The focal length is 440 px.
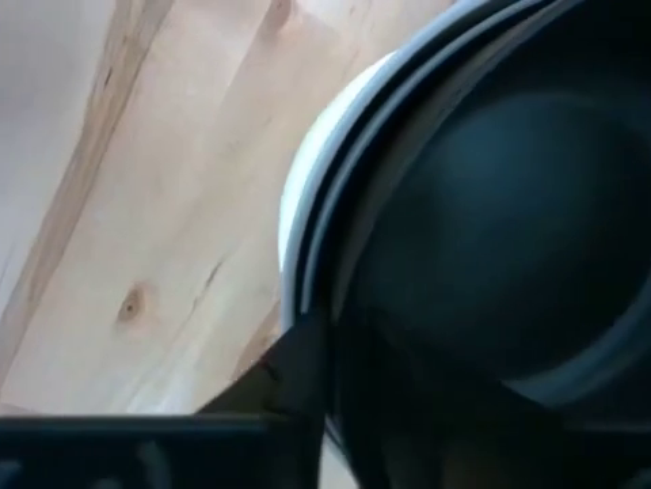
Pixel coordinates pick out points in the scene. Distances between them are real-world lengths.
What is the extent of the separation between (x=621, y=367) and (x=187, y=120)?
0.621 ft

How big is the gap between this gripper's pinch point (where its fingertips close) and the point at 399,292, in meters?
0.025

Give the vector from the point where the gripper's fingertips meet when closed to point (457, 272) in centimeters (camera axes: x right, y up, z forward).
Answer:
(3.4, 1.2, 2.4)

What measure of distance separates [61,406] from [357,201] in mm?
194

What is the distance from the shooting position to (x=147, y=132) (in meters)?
0.182

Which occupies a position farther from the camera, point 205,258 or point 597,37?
point 205,258

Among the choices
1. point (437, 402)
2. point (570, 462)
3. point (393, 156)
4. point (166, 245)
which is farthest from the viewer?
point (166, 245)

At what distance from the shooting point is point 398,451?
0.079 m

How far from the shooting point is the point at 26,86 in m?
0.165

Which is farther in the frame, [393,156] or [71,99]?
[71,99]

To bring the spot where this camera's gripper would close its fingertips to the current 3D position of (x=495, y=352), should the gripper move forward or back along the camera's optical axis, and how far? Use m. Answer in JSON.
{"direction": "forward", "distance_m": 0.035}

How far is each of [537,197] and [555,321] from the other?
0.044 m

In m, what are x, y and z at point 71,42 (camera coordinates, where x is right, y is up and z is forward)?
(-0.099, 0.078, 0.165)

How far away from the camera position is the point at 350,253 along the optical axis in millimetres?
96

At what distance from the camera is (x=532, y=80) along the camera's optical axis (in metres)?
0.115

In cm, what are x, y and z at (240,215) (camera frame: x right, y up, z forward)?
(-4.0, 1.4, 20.4)

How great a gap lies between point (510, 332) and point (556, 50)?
3.28 inches

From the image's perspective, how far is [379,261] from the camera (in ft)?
0.403

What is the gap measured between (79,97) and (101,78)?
0.012 meters

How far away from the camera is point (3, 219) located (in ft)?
0.575

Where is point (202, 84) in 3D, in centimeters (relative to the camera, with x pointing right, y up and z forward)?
(-5.2, 6.7, 18.3)

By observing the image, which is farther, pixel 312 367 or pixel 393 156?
pixel 393 156

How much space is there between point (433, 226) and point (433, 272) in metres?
0.014

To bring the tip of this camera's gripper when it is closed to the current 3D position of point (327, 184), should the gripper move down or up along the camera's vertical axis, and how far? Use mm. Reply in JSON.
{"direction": "up", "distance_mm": 34}

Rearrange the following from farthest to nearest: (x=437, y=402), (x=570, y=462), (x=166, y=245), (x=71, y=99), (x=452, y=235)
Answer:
(x=166, y=245)
(x=71, y=99)
(x=452, y=235)
(x=437, y=402)
(x=570, y=462)

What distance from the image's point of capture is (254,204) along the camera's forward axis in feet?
0.670

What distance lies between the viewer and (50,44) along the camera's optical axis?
163 mm
